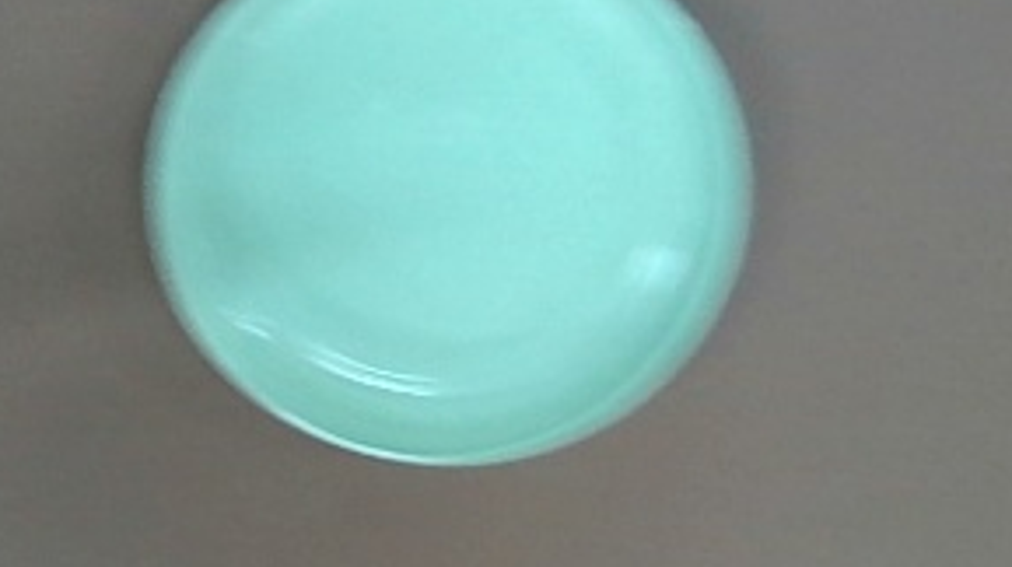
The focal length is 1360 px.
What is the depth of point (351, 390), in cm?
49.7
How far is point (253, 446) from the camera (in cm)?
51.9
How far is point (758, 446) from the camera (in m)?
0.506
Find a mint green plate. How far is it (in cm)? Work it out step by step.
Location: (446, 148)
Opposite edges: (148, 189), (751, 189)
Apparent span = 751 - 148 = 603 px
Physical span ≈ 20.2 cm
Depth = focal length · physical span / apparent span = 1360 · 20.2 / 603 = 45.6 cm
